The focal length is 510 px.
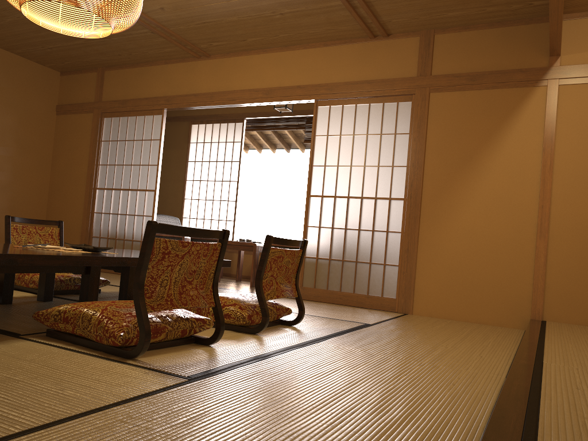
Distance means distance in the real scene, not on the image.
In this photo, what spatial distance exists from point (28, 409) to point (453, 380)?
155 cm

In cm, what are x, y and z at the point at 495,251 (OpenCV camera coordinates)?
(163, 17, 412)

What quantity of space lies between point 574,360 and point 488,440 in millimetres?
1393

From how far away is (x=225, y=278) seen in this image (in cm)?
672

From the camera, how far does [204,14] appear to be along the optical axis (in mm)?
4568

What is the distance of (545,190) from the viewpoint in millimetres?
3978

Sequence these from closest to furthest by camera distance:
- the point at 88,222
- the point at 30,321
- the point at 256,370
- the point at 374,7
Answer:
the point at 256,370 < the point at 30,321 < the point at 374,7 < the point at 88,222

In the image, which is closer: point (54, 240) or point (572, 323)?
point (572, 323)

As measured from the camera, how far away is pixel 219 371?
1.91 metres

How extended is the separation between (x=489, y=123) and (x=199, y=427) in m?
3.71

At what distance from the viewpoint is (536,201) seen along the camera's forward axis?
4.01 metres

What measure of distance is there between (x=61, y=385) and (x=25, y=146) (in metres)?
5.56

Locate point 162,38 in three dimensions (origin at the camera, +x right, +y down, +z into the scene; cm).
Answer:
(-135, -196, 521)

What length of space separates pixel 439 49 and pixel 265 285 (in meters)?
2.87

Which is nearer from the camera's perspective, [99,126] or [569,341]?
[569,341]

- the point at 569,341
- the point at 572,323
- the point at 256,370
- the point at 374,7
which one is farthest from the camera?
the point at 374,7

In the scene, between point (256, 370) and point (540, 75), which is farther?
point (540, 75)

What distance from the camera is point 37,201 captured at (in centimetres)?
647

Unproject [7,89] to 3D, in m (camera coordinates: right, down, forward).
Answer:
(-3.39, -1.67, 6.03)

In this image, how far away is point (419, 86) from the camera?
4.48 metres

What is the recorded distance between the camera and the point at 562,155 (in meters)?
3.95

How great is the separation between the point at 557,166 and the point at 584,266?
31.1 inches

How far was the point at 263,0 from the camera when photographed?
4.21 metres
